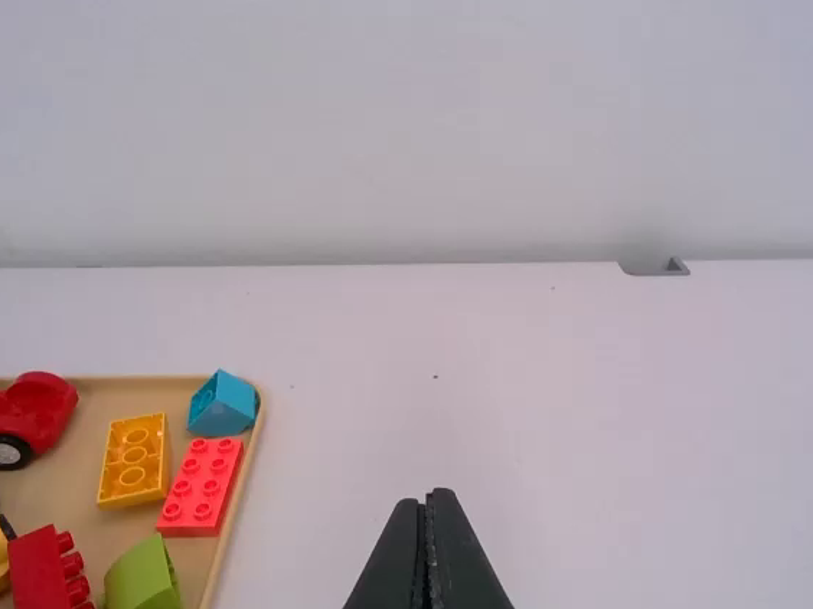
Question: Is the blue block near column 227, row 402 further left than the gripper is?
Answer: yes

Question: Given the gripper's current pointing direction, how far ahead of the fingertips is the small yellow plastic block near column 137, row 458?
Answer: 18.1 centimetres

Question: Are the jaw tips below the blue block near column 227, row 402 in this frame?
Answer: yes

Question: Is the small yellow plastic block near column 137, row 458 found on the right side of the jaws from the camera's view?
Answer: no

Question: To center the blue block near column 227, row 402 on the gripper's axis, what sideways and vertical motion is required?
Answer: 12.3 centimetres left, 12.7 centimetres down

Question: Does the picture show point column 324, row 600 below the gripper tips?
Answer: yes

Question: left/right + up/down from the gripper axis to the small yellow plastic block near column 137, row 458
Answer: 16.3 centimetres left, 13.8 centimetres down

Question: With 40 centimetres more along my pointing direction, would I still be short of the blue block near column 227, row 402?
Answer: no

